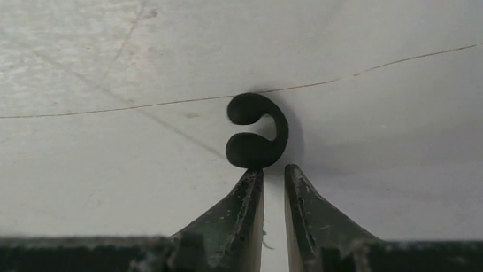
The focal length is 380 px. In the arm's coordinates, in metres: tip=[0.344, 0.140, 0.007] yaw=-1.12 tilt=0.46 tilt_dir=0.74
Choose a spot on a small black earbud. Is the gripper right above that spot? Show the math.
Small black earbud: at (253, 151)
Spot straight below the gripper: (273, 167)
Offset right in the picture ≈ -0.006 m
Offset up in the picture ≈ 0.010 m
Picture right, in the arm's axes = (cos(yaw), sin(yaw)) = (cos(-1.12), sin(-1.12)) = (0.436, -0.900)
Picture up, in the arm's axes = (-sin(yaw), cos(yaw)) = (0.900, 0.436)
Move = offset right × picture right + offset up × picture up = -0.006 × (0.436, -0.900) + 0.010 × (0.900, 0.436) = (0.006, 0.010) m
Target = tip + move = (0.344, 0.140) + (0.006, 0.010) = (0.350, 0.150) m
Length of the move = √(0.006² + 0.010²) = 0.012 m
Lined up (within 0.02 m)? 0.012 < 0.02, so yes
